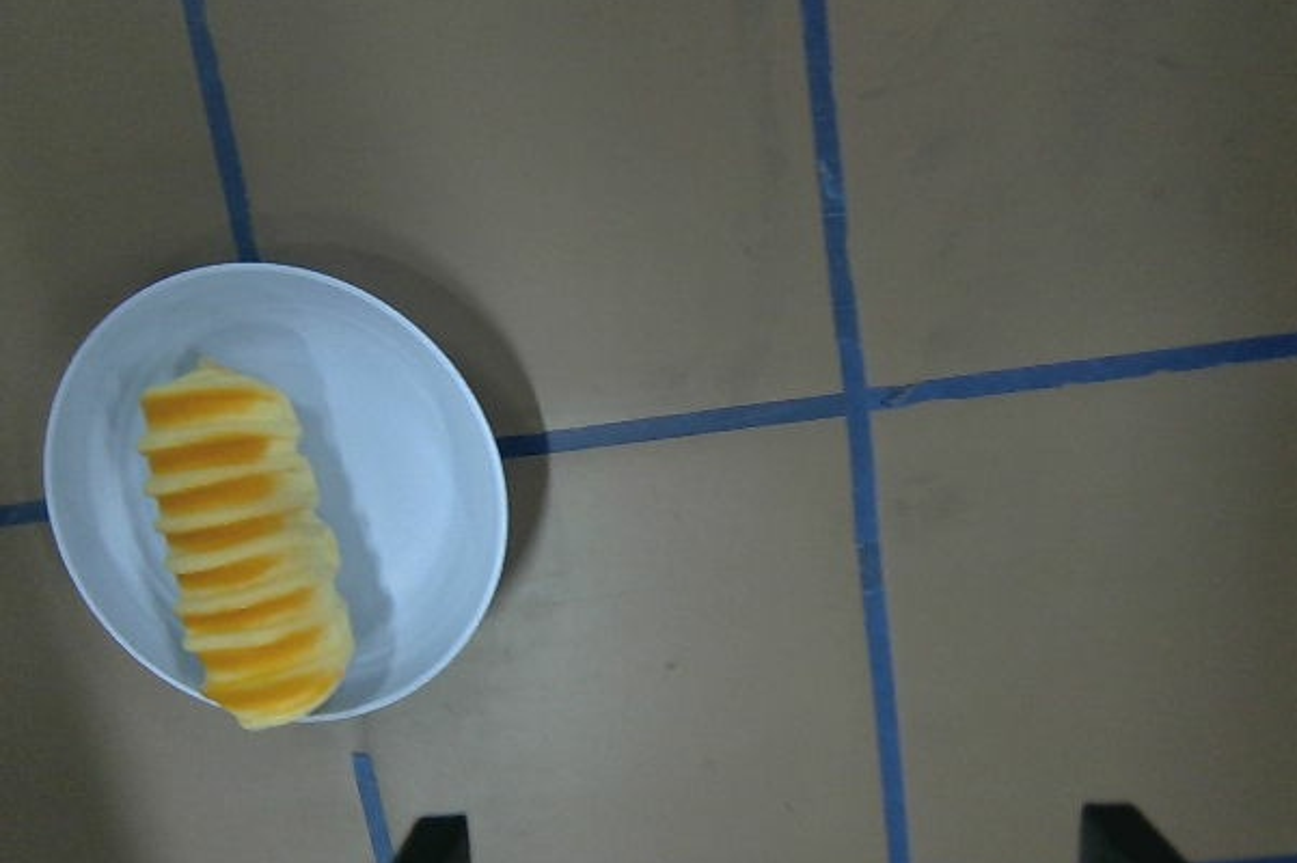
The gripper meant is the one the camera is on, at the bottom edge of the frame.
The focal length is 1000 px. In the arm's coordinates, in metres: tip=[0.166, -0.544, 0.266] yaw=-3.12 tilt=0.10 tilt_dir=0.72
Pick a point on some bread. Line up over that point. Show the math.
Bread: at (244, 546)
Going straight down, the gripper lands at: (772, 491)
Error right in the picture ≈ -0.212 m
Error up in the picture ≈ -0.010 m
Picture right, in the arm's axes = (cos(yaw), sin(yaw)) = (cos(-3.12), sin(-3.12)) = (-1.000, -0.022)
Picture up, in the arm's axes = (-sin(yaw), cos(yaw)) = (0.022, -1.000)
Move = error right × picture right + error up × picture up = -0.212 × (-1.000, -0.022) + (-0.010) × (0.022, -1.000) = (0.212, 0.015) m
New position = tip + move = (0.166, -0.544) + (0.212, 0.015) = (0.378, -0.529) m
Distance to move = √(0.212² + 0.015²) = 0.213 m
Lined up already (within 0.02 m)? 0.213 ≥ 0.02, so no
